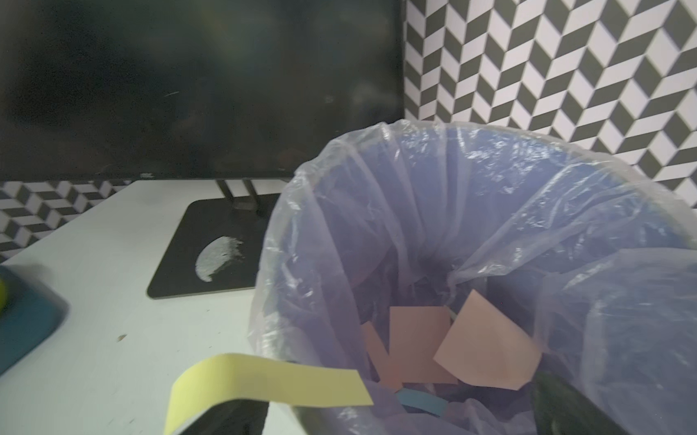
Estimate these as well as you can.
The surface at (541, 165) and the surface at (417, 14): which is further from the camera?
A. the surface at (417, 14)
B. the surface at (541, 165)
A
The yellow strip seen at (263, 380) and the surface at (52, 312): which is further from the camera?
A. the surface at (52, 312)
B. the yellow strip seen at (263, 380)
A
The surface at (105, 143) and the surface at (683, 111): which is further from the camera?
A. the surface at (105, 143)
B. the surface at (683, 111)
A
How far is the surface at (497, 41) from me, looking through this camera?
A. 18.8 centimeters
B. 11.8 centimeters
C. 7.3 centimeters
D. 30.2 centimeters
D
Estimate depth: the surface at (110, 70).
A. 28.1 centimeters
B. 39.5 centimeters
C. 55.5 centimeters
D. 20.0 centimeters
A
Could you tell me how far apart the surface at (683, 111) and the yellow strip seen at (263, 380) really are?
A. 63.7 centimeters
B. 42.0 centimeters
B
